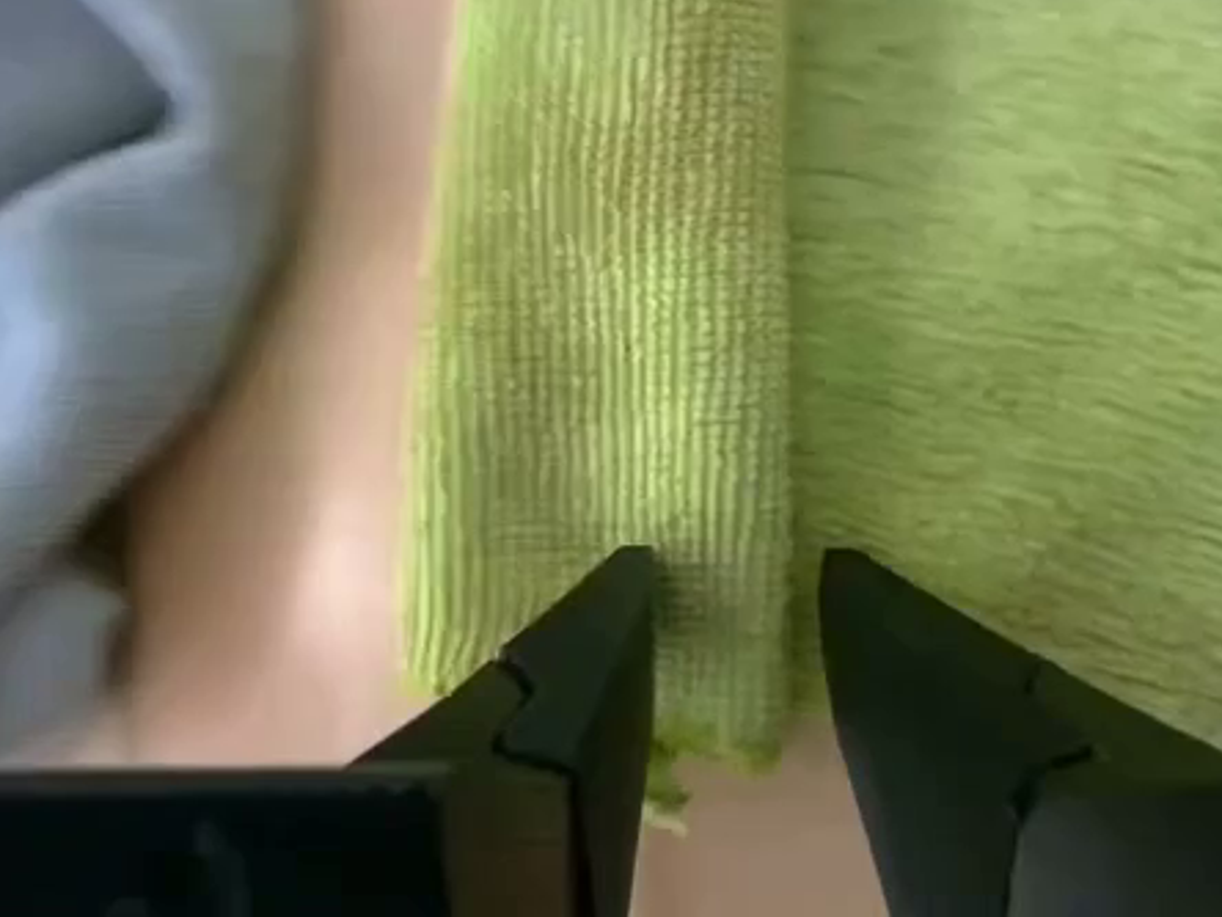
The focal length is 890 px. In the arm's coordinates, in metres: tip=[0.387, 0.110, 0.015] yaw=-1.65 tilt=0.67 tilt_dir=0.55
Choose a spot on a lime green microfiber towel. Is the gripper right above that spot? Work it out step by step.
Lime green microfiber towel: at (1124, 381)
Where the gripper would land: (739, 585)
Offset right in the image: about 0.044 m
Offset up in the image: about 0.022 m
Image right, in the arm's axes = (cos(yaw), sin(yaw)) = (cos(-1.65), sin(-1.65)) = (-0.079, -0.997)
Image up, in the arm's axes = (-sin(yaw), cos(yaw)) = (0.997, -0.079)
Move = offset right * image right + offset up * image up = 0.044 * (-0.079, -0.997) + 0.022 * (0.997, -0.079) = (0.018, -0.046) m
Goal = tip + move = (0.387, 0.110) + (0.018, -0.046) = (0.405, 0.064) m
Distance to move = sqrt(0.018^2 + (-0.046)^2) = 0.049 m
Lined up (within 0.02 m)? 0.049 >= 0.02, so no
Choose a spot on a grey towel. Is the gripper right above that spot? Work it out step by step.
Grey towel: at (28, 144)
Where the gripper would land: (739, 585)
Offset right in the image: about -0.105 m
Offset up in the image: about 0.068 m
Image right, in the arm's axes = (cos(yaw), sin(yaw)) = (cos(-1.65), sin(-1.65)) = (-0.079, -0.997)
Image up, in the arm's axes = (-sin(yaw), cos(yaw)) = (0.997, -0.079)
Move = offset right * image right + offset up * image up = -0.105 * (-0.079, -0.997) + 0.068 * (0.997, -0.079) = (0.076, 0.099) m
Goal = tip + move = (0.387, 0.110) + (0.076, 0.099) = (0.463, 0.209) m
Distance to move = sqrt(0.076^2 + 0.099^2) = 0.125 m
Lined up (within 0.02 m)? 0.125 >= 0.02, so no
